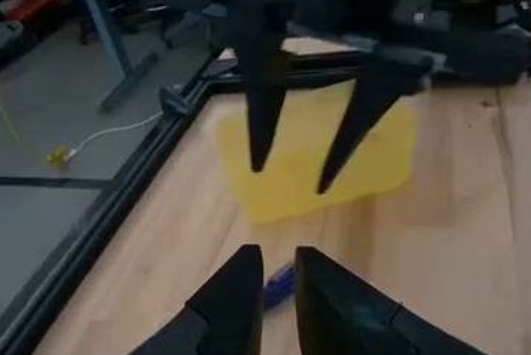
> Robot, is the small yellow plastic tray at (275, 192) under 0.61 m from your finger tips? Answer in JSON.
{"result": true}
